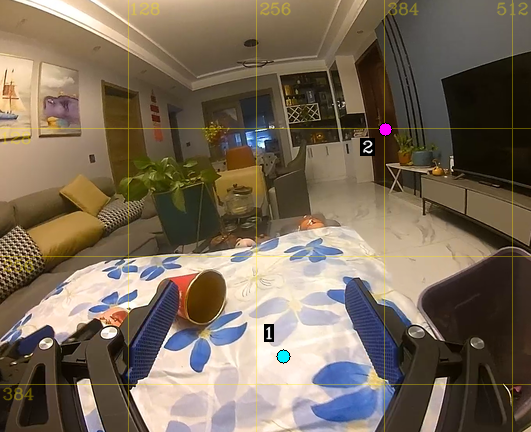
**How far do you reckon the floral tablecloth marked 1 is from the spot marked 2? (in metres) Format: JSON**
{"value_m": 3.81}

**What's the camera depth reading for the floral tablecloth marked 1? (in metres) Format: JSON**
{"value_m": 0.19}

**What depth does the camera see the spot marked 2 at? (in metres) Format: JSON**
{"value_m": 3.20}

